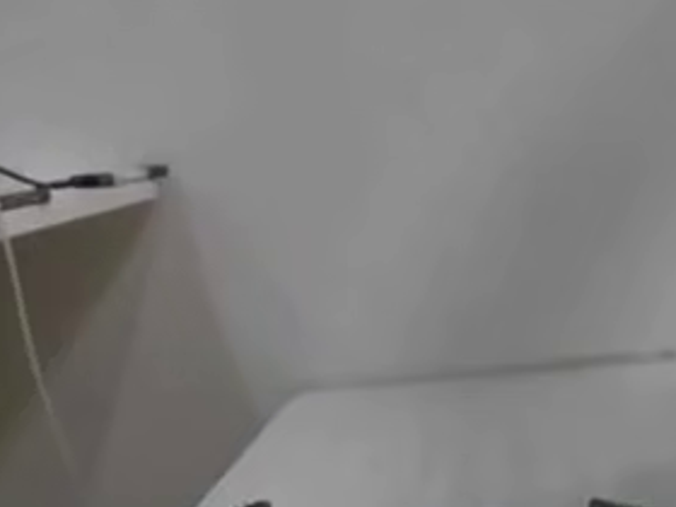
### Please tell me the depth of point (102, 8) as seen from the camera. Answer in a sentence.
Relative to the camera, point (102, 8) sits at a depth of 73.1cm.

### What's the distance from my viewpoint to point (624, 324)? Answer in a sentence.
The camera sees point (624, 324) at a depth of 65.1cm.

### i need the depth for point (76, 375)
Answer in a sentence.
The camera sees point (76, 375) at a depth of 81.4cm.

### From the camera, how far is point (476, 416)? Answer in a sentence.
Point (476, 416) lies at roughly 60.0cm from the camera.

